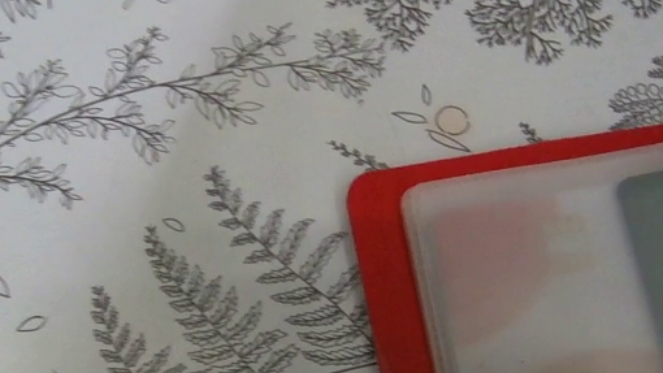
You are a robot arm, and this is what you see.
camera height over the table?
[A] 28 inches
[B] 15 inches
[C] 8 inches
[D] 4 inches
D
